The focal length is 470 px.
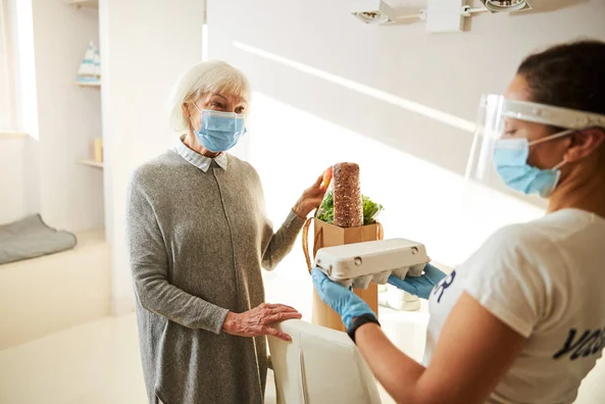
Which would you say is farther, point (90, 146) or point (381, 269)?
point (90, 146)

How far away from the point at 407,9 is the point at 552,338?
1.66m

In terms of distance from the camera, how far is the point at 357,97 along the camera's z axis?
2.27 meters

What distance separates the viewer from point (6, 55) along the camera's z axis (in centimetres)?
310

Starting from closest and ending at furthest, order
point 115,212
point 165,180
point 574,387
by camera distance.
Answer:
point 574,387, point 165,180, point 115,212

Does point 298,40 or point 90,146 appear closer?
point 298,40

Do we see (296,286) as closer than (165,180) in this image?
No

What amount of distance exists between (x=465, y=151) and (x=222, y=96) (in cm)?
104

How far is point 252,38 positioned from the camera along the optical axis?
2.71 metres

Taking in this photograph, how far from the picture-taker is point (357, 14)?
81.9 inches

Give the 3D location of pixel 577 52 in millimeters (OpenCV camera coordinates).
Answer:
(430, -233, 729)

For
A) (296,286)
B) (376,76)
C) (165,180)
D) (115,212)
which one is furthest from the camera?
(115,212)

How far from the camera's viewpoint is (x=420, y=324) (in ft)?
5.99

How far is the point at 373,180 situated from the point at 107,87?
1.78 metres

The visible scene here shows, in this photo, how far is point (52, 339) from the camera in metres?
2.86

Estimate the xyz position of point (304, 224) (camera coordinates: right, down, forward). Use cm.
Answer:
(1, 8, 170)

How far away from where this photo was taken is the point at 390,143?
2.17 meters

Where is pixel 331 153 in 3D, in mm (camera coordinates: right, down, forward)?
(149, -252, 2430)

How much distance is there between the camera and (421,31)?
2000 millimetres

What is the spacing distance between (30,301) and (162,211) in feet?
6.48

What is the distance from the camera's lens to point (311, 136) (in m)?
2.50

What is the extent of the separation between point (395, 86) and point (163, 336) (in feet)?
4.73

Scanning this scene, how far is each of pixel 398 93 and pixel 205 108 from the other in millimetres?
998
